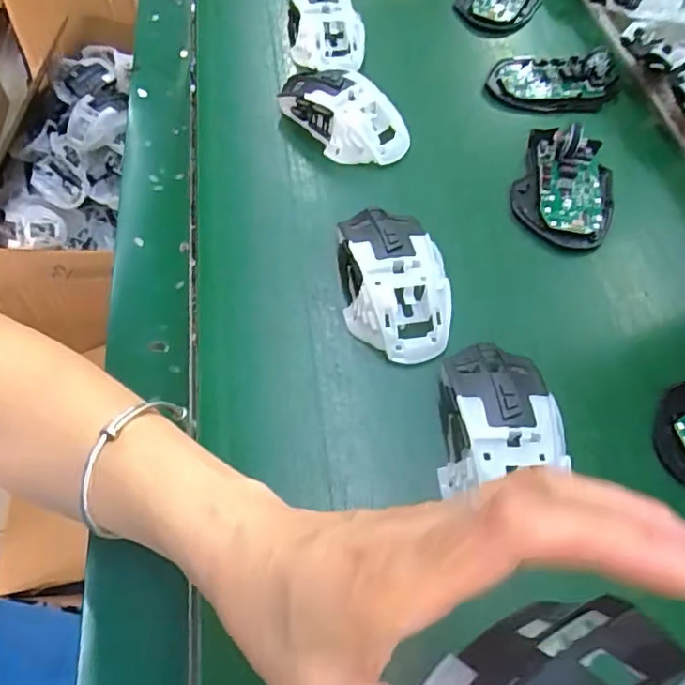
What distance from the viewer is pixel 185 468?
233 millimetres

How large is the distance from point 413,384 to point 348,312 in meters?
0.06

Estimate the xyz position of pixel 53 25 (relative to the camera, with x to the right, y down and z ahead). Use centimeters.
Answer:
(-45.8, -50.3, 89.7)

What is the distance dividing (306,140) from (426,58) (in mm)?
164

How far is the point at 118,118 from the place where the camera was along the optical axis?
824 mm

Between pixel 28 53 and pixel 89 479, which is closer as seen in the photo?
pixel 89 479

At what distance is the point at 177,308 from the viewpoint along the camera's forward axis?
0.35m

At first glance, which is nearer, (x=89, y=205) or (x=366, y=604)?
(x=366, y=604)

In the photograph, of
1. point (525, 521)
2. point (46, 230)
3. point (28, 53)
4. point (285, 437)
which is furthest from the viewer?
point (28, 53)

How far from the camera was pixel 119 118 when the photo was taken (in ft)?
2.71

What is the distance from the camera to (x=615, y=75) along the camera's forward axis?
49.8 cm

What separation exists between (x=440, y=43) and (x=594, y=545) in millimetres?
522

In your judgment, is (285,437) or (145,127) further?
(145,127)

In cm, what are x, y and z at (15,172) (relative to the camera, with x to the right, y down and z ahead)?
(-49.4, -25.7, 85.3)

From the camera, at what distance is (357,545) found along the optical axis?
0.560 ft

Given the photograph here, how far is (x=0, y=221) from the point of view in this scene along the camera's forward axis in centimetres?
79.9

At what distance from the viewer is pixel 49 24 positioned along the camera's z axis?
2.950ft

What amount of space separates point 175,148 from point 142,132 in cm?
3.7

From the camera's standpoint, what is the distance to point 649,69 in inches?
20.15

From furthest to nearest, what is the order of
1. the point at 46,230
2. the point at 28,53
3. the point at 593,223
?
the point at 28,53 → the point at 46,230 → the point at 593,223

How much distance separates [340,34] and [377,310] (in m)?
0.30

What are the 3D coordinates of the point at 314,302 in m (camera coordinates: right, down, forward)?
(-0.018, -0.026, 0.366)

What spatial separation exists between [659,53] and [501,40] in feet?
0.45
